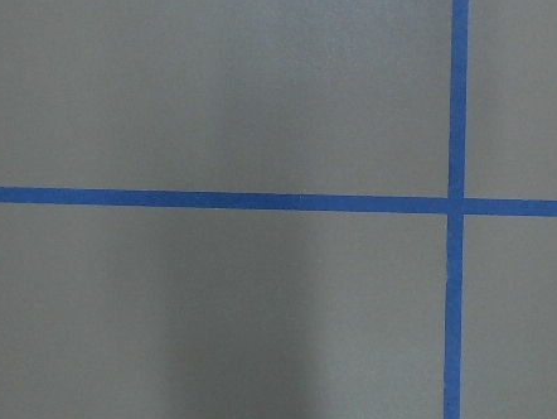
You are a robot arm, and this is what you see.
point (458, 303) → point (537, 292) length (cm): 5
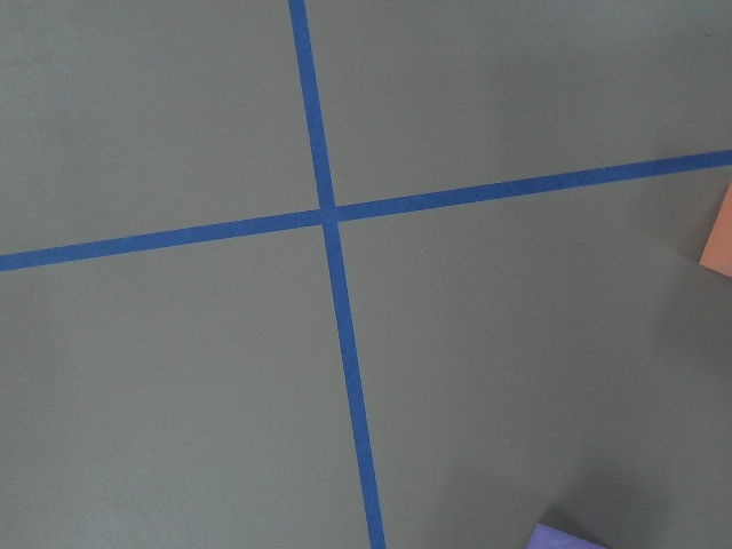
point (657, 166) → point (309, 472) length (cm): 30
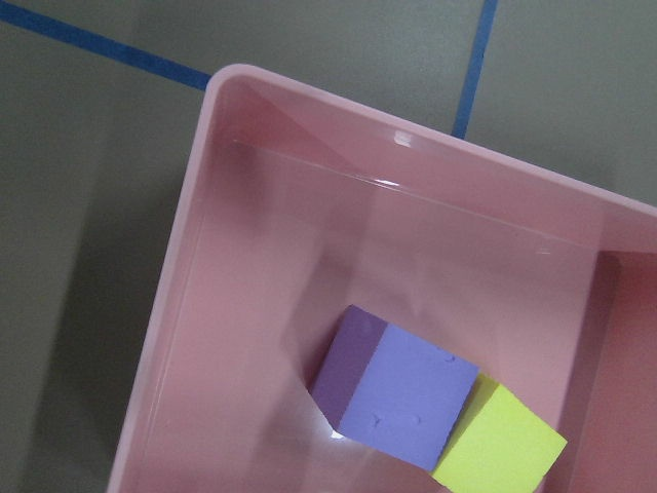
point (4, 23) → point (539, 423) length (cm): 36
